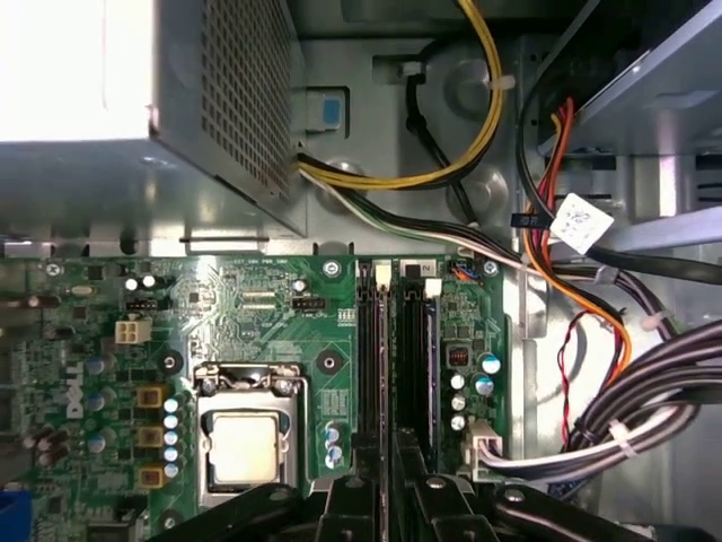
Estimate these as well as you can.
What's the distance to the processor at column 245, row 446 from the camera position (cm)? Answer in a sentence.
Measured from the camera, the processor at column 245, row 446 is 20.1 centimeters away.

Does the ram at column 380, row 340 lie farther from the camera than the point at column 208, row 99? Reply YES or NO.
YES.

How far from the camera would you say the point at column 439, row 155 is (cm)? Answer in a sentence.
From where the picture was taken, the point at column 439, row 155 is about 21.4 centimeters away.

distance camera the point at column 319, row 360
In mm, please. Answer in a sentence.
The point at column 319, row 360 is at a depth of 205 millimeters.

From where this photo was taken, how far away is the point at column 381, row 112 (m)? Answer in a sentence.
Seen from the camera, the point at column 381, row 112 lies at a depth of 0.218 meters.

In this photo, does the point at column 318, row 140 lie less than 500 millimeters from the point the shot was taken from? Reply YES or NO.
YES.

